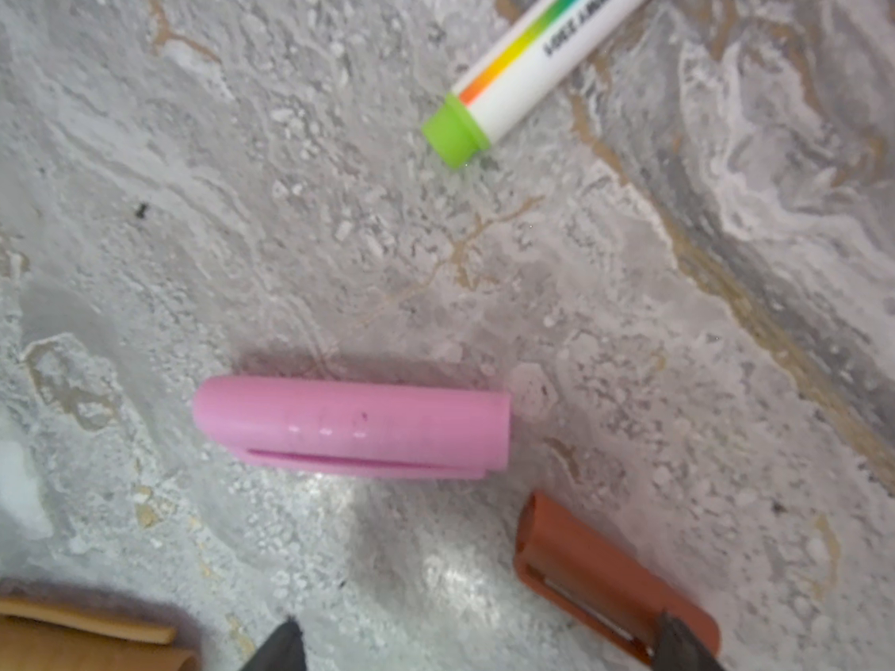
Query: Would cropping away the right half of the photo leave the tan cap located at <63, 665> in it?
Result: yes
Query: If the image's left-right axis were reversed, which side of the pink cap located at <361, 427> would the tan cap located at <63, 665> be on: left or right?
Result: right
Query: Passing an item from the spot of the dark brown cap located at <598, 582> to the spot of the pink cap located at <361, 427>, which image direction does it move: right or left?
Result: left
